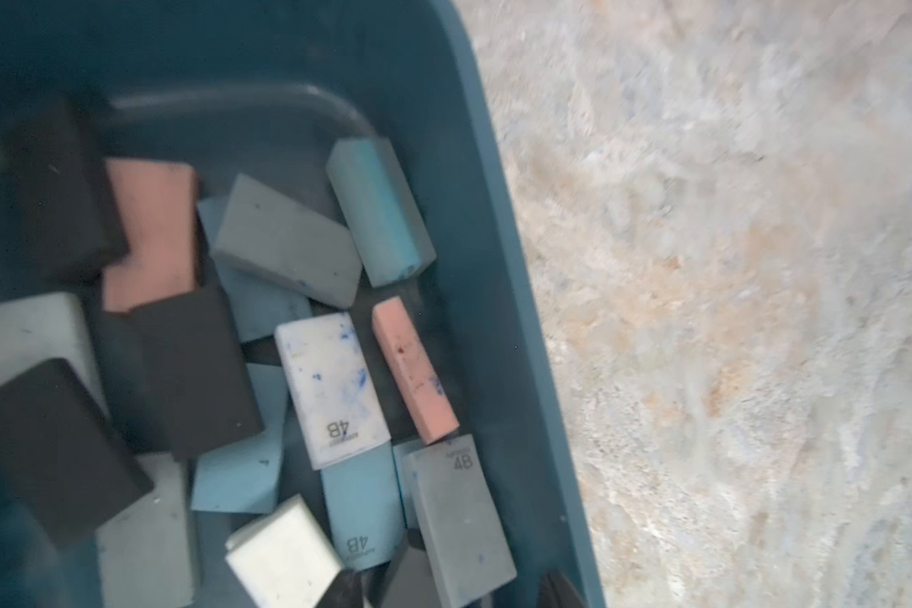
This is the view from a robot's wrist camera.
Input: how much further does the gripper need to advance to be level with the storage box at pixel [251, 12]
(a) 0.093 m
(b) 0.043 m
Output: (a) 0.093 m
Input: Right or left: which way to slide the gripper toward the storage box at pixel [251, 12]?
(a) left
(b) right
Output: (a) left
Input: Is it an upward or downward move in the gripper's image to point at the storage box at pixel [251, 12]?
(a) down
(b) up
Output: (b) up
